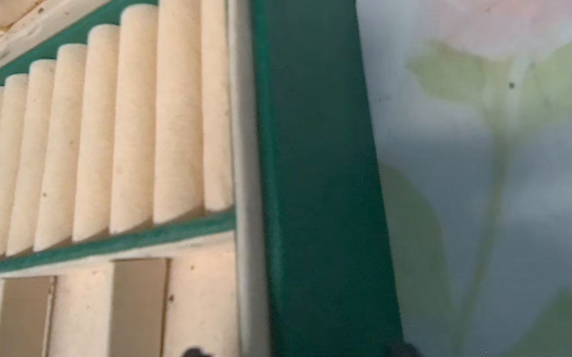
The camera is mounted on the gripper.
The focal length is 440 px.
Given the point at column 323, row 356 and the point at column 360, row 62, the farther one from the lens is the point at column 360, row 62.
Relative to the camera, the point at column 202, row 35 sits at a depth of 11.7 cm.
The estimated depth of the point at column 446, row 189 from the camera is 12.7 cm.
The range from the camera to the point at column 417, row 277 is 12.9 cm.
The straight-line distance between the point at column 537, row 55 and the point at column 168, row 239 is 10.6 cm.
